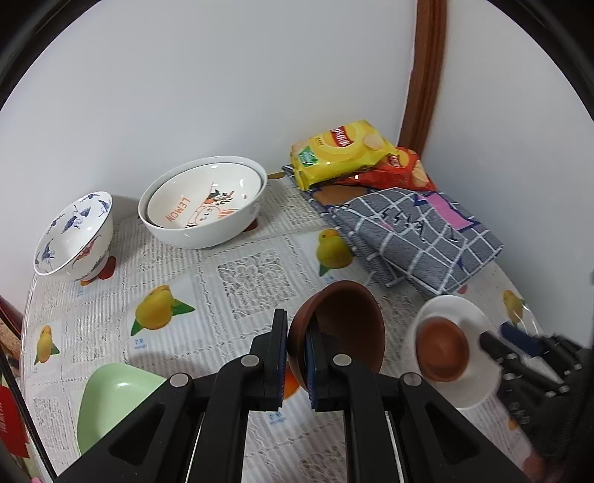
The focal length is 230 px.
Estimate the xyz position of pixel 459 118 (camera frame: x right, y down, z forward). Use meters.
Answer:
(0.398, -0.337, 0.363)

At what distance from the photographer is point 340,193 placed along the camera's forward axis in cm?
38.8

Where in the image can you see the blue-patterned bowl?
[74, 234]

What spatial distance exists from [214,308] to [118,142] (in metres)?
0.32

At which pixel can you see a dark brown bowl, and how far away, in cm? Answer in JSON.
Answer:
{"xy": [342, 327], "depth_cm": 13.7}

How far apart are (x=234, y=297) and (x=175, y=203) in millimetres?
205

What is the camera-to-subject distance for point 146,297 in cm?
24.4

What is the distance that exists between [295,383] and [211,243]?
7.70 inches

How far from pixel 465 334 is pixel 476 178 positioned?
16.56 inches

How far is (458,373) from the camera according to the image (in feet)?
0.56

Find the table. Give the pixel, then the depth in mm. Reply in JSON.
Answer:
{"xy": [238, 275], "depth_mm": 278}

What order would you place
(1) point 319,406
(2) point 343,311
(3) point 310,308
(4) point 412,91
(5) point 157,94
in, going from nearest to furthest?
(1) point 319,406
(3) point 310,308
(2) point 343,311
(5) point 157,94
(4) point 412,91

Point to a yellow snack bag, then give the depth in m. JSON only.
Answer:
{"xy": [342, 152], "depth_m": 0.349}

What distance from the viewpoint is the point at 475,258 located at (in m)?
0.28

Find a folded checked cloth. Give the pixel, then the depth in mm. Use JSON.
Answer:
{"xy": [416, 238], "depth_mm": 297}

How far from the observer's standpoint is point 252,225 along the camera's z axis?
13.43 inches

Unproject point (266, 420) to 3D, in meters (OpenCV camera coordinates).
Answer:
(-0.026, 0.151, 0.174)

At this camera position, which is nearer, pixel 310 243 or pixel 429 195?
pixel 310 243

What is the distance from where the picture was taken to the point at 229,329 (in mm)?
233

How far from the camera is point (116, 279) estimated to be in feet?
0.86

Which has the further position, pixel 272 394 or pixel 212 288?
pixel 212 288

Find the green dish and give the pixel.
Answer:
(111, 405)

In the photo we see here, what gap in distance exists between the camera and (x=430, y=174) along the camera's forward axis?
1.708ft
